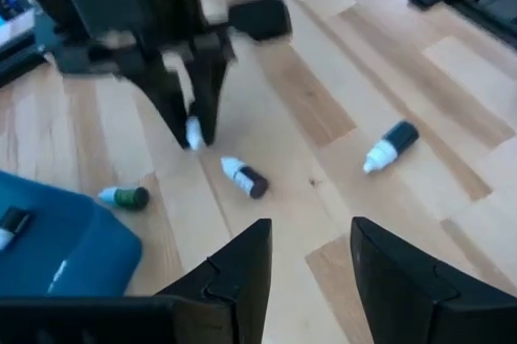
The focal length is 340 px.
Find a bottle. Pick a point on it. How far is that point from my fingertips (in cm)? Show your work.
Where the fingertips would meet: at (314, 235), depth ≈ 11.0 cm
Bottle: at (400, 137), depth ≈ 24.7 cm
Forward = object depth − fingertip depth = 24.7 − 11.0 = 13.7 cm
Right of the fingertips ≈ 7.6 cm
Down from the fingertips ≈ -4.7 cm
Distance = √(forward² + right² + down²) = √(13.7² + 7.6² + (-4.7)²) = 16.4 cm
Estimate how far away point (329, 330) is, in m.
0.21
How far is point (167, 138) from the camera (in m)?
0.34
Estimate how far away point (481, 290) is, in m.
0.06
